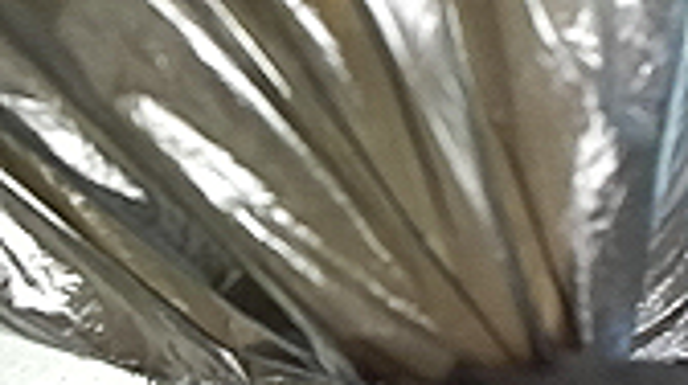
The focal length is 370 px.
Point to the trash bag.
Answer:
[296, 194]

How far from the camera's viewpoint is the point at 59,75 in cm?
10.0

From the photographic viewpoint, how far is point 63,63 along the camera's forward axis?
0.098m

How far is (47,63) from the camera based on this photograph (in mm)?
98
